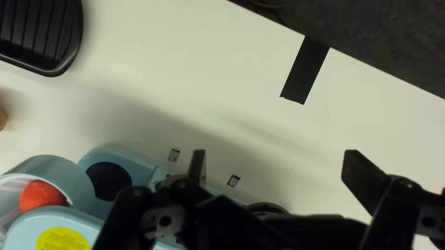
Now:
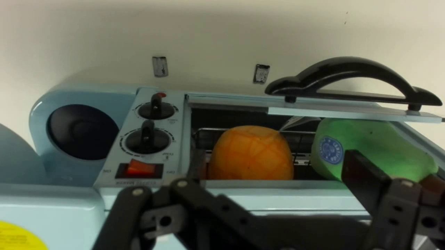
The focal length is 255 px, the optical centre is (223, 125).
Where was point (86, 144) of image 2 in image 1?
[105, 188]
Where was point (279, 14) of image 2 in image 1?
[254, 153]
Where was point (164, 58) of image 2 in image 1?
[178, 152]
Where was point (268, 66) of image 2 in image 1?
[239, 178]
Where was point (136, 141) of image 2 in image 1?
hidden
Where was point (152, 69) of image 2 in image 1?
[168, 155]
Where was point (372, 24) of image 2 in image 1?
[306, 176]
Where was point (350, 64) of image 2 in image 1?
[273, 209]
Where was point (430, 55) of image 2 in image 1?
[338, 205]
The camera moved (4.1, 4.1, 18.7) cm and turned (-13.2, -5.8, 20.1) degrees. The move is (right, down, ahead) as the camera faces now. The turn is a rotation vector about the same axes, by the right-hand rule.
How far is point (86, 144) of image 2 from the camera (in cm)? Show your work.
In image 1: (105, 188)
Lens distortion: small
With the camera's turn undone = (105, 188) rotated by (13.2, 5.8, -20.1) degrees = (155, 157)
Shift in x = 155 - 86 = 69 px
Pixels from centre = 155 - 223 = -68 px
Depth = (focal length * move right - pixels from centre * move ahead) / shift = (255 * 4.1 - (-68) * 18.7) / 69 = (1045.5 - (-1271.6)) / 69 = 2317.1 / 69 = 33.6 cm
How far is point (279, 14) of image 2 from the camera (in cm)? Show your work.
In image 1: (254, 153)
Lens distortion: small
With the camera's turn undone = (254, 153) rotated by (13.2, 5.8, -20.1) degrees = (278, 78)
Shift in y = 78 - 14 = 64 px
Pixels from centre = 78 - 125 = -47 px
Depth = (focal length * move down - pixels from centre * move ahead) / shift = (255 * 4.1 - (-47) * 18.7) / 64 = (1045.5 - (-878.9)) / 64 = 1924.4 / 64 = 30.1 cm
